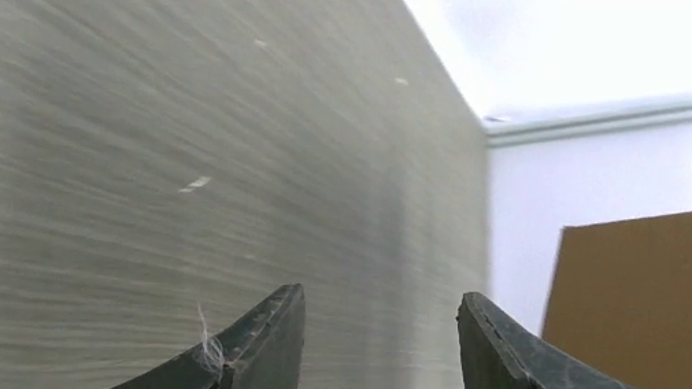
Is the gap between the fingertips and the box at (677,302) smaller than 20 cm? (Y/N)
N.

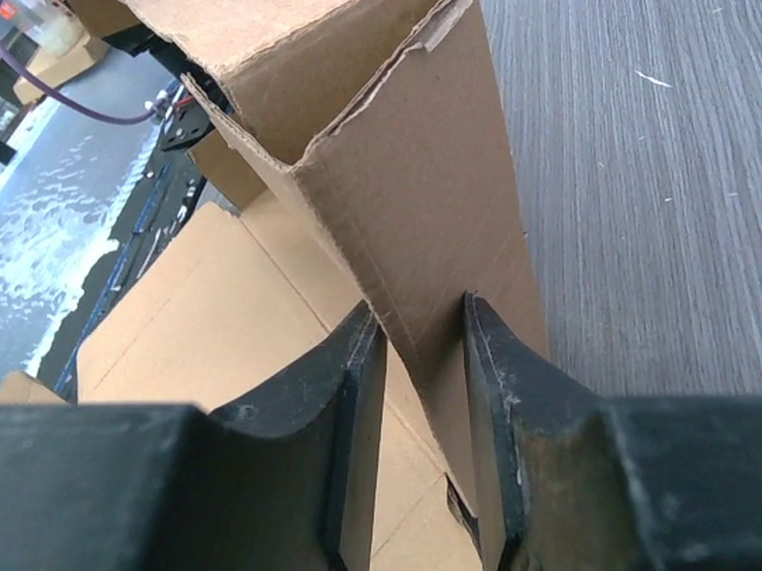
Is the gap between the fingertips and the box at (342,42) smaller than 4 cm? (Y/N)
N.

